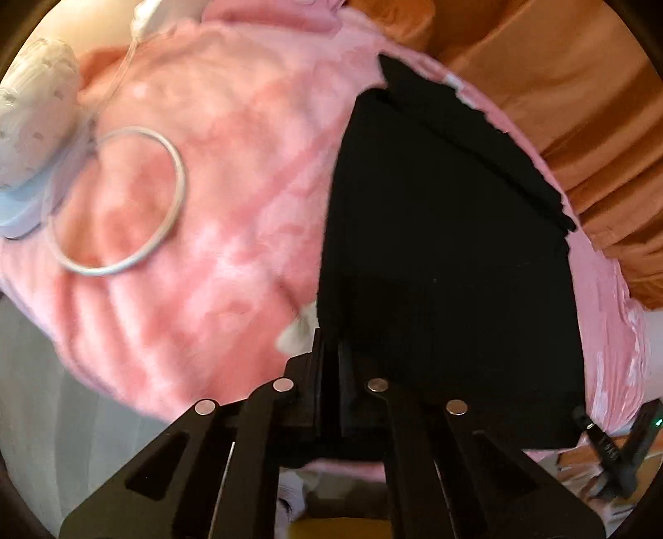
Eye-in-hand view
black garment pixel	(448,265)
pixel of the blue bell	Not in the image.
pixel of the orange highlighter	No orange highlighter visible.
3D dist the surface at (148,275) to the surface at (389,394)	0.139 meters.
